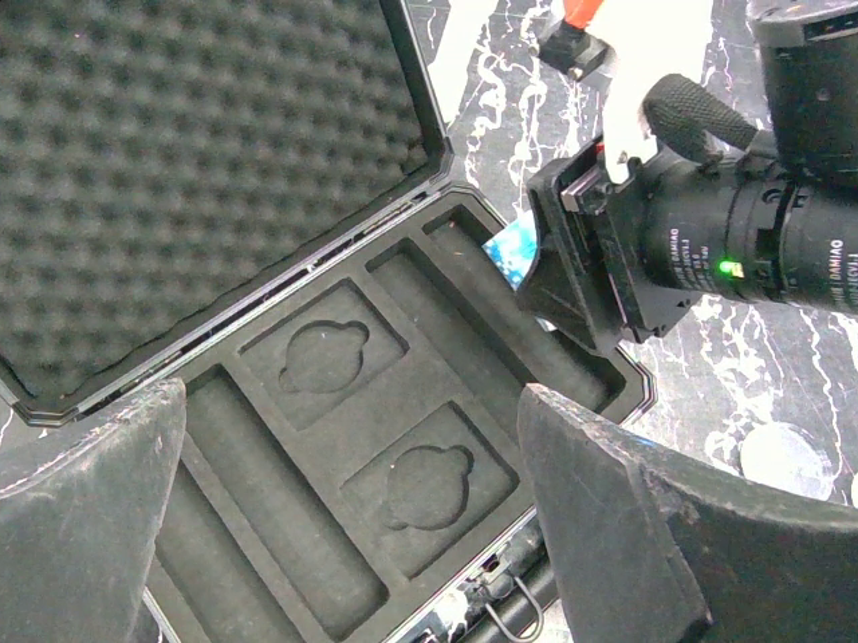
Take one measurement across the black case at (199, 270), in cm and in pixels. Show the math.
Actual size ≈ 33.5 cm
Endpoints: (21, 414), (430, 86)
Size in the image = √((430 - 21)² + (414 - 86)²) = 524 px
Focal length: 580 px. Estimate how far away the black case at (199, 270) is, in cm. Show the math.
Distance from the camera = focal length · actual size / size in the image = 580 · 33.5 / 524 = 37.1 cm
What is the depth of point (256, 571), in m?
0.32
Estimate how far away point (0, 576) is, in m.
0.07
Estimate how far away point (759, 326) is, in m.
0.47
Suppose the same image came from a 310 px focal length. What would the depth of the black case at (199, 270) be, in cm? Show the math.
Distance from the camera = focal length · actual size / size in the image = 310 · 33.5 / 524 = 19.8 cm
